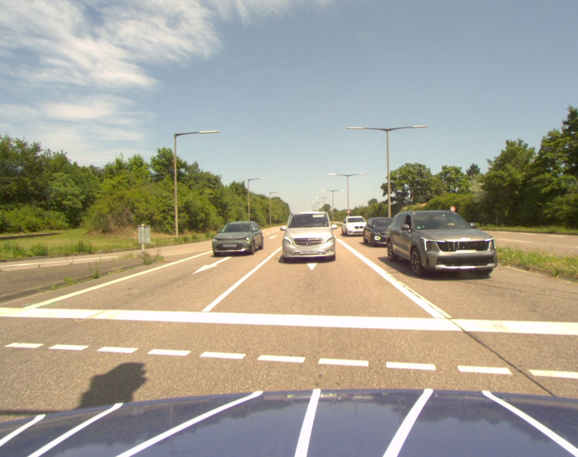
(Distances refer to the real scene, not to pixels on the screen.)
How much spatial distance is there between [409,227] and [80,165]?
2748 inches

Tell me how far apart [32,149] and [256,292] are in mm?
57191

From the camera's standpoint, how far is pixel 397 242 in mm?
10031

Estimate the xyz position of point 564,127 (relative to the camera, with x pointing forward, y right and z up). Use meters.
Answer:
(29.88, 27.05, 9.88)

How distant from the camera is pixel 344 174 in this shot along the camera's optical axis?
55686 mm

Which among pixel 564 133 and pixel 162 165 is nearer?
pixel 564 133

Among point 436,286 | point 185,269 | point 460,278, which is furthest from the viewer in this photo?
point 185,269

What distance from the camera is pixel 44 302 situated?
26.1ft

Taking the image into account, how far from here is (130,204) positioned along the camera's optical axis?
33120 millimetres

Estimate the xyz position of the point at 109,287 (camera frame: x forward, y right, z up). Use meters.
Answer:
(9.48, -4.79, -1.59)

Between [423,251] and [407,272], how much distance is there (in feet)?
6.09

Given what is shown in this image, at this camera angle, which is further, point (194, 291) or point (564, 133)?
point (564, 133)

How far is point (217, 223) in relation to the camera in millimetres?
43409

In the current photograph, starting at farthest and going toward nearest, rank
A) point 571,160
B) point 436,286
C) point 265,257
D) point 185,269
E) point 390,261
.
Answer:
point 571,160, point 265,257, point 185,269, point 390,261, point 436,286

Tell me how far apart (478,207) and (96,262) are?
3589cm

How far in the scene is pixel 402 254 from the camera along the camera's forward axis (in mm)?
9191

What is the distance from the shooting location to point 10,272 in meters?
13.3

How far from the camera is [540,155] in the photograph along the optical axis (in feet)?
97.4

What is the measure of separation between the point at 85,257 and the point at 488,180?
34035 millimetres

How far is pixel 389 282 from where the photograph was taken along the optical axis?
8060 millimetres

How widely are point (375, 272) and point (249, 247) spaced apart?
684 centimetres

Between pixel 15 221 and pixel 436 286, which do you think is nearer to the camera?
pixel 436 286

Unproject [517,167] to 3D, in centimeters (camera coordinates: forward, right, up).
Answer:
(3044, 2256, 601)
